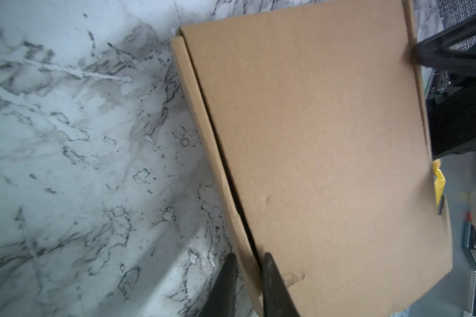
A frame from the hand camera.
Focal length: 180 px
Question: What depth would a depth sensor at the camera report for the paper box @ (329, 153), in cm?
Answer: 10.7 cm, roughly.

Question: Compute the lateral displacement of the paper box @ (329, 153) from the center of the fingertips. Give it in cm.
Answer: It comes to 5.1 cm to the right.

